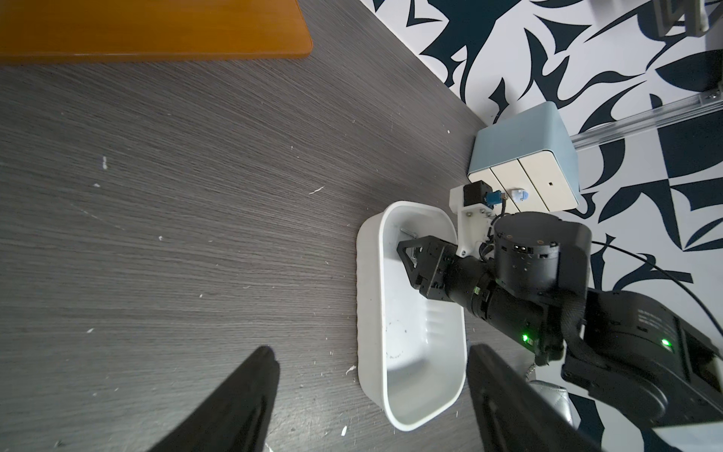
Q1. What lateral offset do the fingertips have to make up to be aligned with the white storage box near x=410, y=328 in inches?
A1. 2.7 inches right

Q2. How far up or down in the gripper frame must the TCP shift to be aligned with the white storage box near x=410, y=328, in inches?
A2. 8.7 inches down

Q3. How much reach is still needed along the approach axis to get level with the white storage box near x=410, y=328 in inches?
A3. 8.2 inches

